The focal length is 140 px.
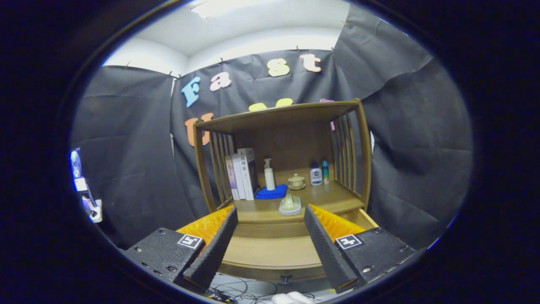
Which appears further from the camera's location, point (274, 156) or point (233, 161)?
point (274, 156)

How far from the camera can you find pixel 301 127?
696 millimetres

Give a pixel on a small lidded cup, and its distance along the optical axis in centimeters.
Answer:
(296,181), 62.2 centimeters

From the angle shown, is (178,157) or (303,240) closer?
(303,240)

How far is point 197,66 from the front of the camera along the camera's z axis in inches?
44.15

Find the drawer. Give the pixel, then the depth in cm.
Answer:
(270,251), 32.5 cm

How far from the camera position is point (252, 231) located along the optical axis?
18.31 inches

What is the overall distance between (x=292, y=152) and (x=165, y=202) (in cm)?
114.1

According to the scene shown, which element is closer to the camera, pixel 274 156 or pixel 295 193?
pixel 295 193

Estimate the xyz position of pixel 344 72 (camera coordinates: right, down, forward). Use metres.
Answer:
(0.614, -0.810, 0.846)

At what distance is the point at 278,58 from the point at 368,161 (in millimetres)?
1319

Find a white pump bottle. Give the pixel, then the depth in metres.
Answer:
(269,174), 0.673 metres

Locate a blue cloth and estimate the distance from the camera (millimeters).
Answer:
[271, 193], 594 millimeters

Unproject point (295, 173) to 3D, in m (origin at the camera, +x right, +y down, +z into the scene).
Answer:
(0.117, 0.119, 0.706)

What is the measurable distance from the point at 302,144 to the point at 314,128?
0.115 m

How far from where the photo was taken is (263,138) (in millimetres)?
722

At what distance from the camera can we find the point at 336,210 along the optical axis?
368 mm

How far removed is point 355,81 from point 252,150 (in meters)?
0.972

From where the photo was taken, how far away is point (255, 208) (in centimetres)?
48.3

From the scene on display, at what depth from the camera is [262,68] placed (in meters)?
1.030

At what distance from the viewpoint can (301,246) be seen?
0.333 m
